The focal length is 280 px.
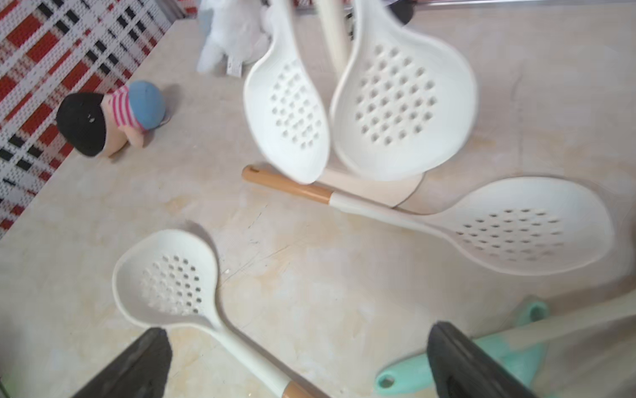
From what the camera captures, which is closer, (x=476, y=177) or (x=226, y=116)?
(x=476, y=177)

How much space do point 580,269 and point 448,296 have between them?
4.24 inches

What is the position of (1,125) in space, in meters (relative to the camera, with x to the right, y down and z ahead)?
(-0.609, -0.132, 0.494)

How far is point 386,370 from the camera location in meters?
0.258

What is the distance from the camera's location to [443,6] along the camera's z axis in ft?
1.501

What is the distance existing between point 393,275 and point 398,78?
0.181 metres

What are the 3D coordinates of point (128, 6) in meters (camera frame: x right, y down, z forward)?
(-0.460, -0.435, 0.634)

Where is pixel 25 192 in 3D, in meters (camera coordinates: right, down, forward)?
(-0.617, -0.013, 0.551)

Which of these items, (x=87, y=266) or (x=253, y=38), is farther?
(x=253, y=38)

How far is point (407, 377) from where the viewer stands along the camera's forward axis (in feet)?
0.821

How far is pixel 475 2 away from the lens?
1.439ft

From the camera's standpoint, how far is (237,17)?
1.475ft

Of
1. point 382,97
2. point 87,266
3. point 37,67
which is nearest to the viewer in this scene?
point 382,97

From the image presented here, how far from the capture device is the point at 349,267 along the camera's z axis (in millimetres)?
313

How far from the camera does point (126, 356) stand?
75mm

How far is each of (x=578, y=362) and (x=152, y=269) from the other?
1.358 feet

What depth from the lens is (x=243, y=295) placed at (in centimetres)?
33.0

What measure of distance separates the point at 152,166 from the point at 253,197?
8.67 inches

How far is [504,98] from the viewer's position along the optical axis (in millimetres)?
354

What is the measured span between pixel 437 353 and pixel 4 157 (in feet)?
2.571

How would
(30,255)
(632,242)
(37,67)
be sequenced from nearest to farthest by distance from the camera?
1. (632,242)
2. (30,255)
3. (37,67)

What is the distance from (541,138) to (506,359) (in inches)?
8.52

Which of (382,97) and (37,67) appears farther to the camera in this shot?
(37,67)
